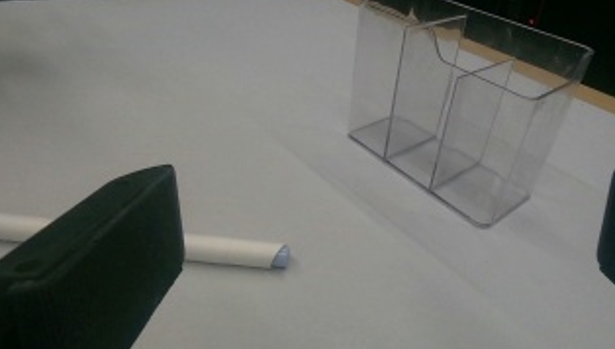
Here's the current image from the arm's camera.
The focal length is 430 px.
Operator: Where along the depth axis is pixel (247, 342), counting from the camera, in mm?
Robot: 184 mm
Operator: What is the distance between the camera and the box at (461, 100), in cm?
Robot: 22.2 cm
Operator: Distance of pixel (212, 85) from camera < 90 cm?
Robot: Yes
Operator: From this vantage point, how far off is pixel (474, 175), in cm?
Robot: 23.5 cm
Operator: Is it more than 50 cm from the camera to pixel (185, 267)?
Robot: No
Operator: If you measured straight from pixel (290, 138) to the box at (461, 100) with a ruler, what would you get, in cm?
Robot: 13.4 cm
